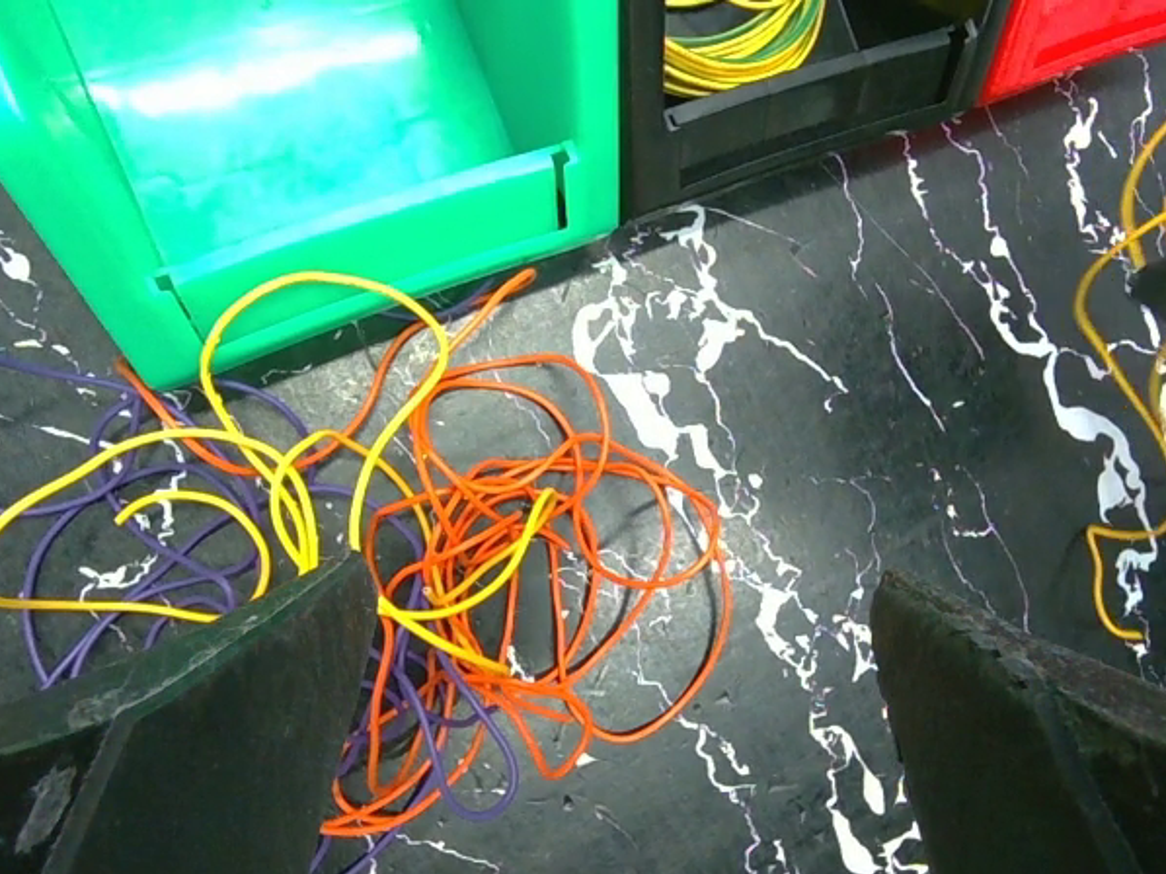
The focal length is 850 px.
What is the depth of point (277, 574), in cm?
22.3
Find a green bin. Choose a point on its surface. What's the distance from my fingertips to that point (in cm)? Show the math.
Where the fingertips would meet: at (614, 577), depth ≈ 14.9 cm
Green bin: at (227, 145), depth ≈ 21.8 cm
Forward = object depth - fingertip depth = 21.8 - 14.9 = 6.9 cm
Right of the fingertips ≈ -10.2 cm
Down from the fingertips ≈ -10.4 cm
Distance = √(forward² + right² + down²) = √(6.9² + (-10.2)² + (-10.4)²) = 16.1 cm
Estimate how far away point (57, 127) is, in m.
0.148
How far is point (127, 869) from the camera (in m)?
0.079
